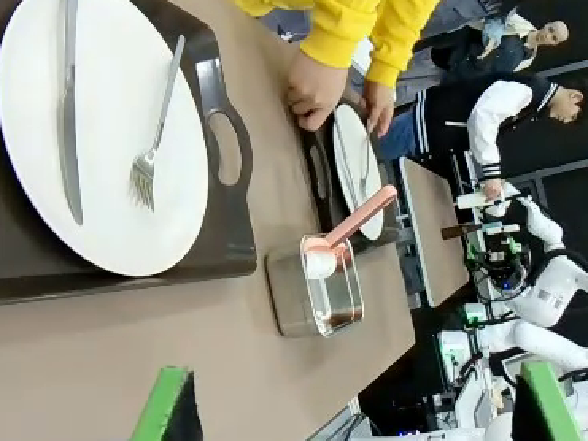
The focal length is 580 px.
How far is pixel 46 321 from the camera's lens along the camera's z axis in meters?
0.371

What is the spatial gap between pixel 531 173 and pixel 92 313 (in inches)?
184.72

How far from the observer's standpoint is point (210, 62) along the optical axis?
618 millimetres

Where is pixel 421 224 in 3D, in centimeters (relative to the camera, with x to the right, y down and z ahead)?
(51.0, 1.6, 226.7)

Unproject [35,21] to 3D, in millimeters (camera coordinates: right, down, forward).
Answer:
(-196, -147, 386)

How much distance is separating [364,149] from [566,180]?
3.898 metres

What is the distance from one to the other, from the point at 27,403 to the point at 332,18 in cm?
62.0

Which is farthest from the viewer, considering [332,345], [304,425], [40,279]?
[332,345]

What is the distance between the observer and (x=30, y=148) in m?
0.368

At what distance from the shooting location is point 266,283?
680mm

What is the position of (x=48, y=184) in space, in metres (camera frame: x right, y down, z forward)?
(-0.172, -0.024, 0.378)

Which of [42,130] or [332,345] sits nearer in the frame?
[42,130]

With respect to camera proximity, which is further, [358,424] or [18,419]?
[358,424]

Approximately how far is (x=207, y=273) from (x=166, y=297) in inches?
2.00

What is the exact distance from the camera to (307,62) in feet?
2.693

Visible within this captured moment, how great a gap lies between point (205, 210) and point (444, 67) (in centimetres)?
300.1

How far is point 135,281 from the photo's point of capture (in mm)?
438

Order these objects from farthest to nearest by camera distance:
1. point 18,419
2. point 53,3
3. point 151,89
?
point 151,89 → point 53,3 → point 18,419

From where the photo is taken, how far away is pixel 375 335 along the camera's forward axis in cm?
100.5

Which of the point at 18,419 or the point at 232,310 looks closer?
the point at 18,419

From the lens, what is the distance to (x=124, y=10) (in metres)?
0.486

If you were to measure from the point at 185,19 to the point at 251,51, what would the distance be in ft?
0.726

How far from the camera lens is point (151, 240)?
473mm
